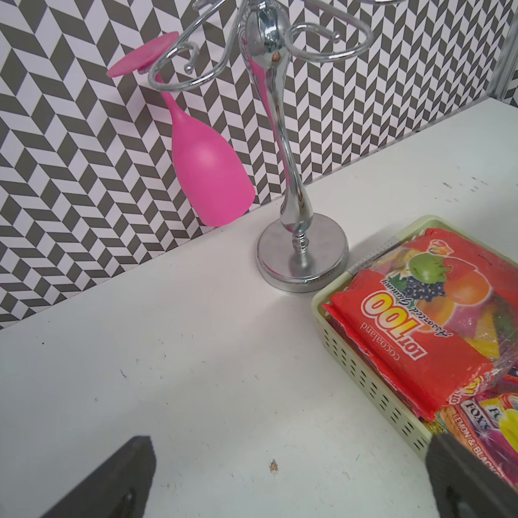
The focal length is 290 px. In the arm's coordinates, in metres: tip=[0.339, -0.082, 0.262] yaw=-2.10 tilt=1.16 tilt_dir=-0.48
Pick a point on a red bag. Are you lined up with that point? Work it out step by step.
Red bag: pixel (437, 314)
Where the gripper would land if lowered vertically: (310, 502)
Error right in the image ~ 0.130 m
Error up in the image ~ 0.124 m
Image right, in the arm's axes = (cos(yaw), sin(yaw)) = (cos(-2.10), sin(-2.10)) = (-0.505, -0.863)
Image up, in the arm's axes = (-sin(yaw), cos(yaw)) = (0.863, -0.505)
Move = error right * image right + error up * image up = 0.130 * (-0.505, -0.863) + 0.124 * (0.863, -0.505) = (0.041, -0.175) m
Target = tip + move = (0.339, -0.082) + (0.041, -0.175) = (0.380, -0.257) m
Distance to move = sqrt(0.041**2 + (-0.175)**2) = 0.180 m
Lined up (within 0.02 m)? 0.180 >= 0.02, so no
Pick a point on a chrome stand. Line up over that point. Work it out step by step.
Chrome stand: pixel (301, 245)
Where the gripper would land if lowered vertically: (310, 502)
Error right in the image ~ 0.013 m, after correcting for the viewing angle (in raw pixels, the point is left of the landing spot)
Error up in the image ~ 0.296 m
Image right, in the arm's axes = (cos(yaw), sin(yaw)) = (cos(-2.10), sin(-2.10)) = (-0.505, -0.863)
Image up, in the arm's axes = (-sin(yaw), cos(yaw)) = (0.863, -0.505)
Move = error right * image right + error up * image up = 0.013 * (-0.505, -0.863) + 0.296 * (0.863, -0.505) = (0.249, -0.161) m
Target = tip + move = (0.339, -0.082) + (0.249, -0.161) = (0.588, -0.243) m
Distance to move = sqrt(0.249**2 + (-0.161)**2) = 0.297 m
Lined up to begin with (within 0.02 m)? 0.297 >= 0.02, so no
